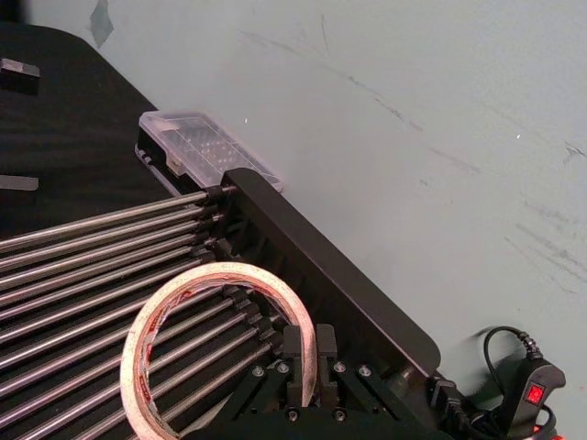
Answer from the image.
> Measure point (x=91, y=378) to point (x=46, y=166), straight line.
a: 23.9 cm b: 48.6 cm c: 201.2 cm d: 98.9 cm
a
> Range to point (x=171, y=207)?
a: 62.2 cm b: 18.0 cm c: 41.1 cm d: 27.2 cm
d
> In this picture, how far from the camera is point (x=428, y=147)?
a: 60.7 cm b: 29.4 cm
b
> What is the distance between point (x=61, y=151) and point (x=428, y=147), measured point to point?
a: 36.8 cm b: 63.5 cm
a
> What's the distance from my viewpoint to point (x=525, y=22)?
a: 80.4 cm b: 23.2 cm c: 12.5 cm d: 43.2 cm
b
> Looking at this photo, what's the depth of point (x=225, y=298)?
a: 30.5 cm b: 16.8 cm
a
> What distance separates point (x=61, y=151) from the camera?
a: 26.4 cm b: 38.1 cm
b
